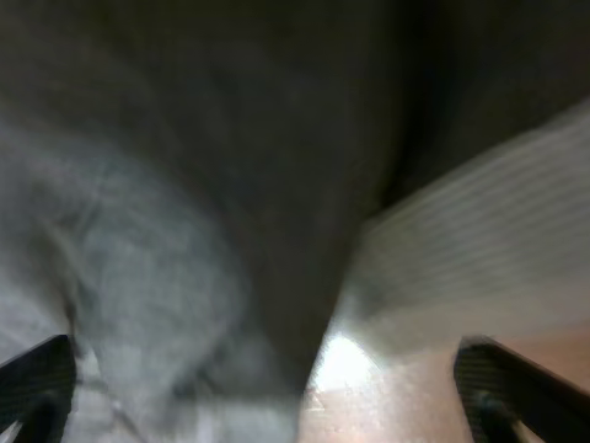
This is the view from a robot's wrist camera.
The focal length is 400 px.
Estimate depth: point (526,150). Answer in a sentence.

Point (526,150) lies at roughly 3.0 inches from the camera.

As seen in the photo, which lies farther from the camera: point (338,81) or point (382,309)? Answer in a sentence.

Measured from the camera, the farther of point (338,81) and point (382,309) is point (382,309).

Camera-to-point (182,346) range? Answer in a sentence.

The camera's distance to point (182,346) comes out to 4.5 inches.

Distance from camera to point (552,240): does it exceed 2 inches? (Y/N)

Y

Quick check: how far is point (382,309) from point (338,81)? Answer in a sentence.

Going straight from point (382,309) to point (338,81) covers 2.1 inches.

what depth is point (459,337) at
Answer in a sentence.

The camera sees point (459,337) at a depth of 4.0 inches.

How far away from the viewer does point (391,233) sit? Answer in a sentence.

The camera is separated from point (391,233) by 3.4 inches.

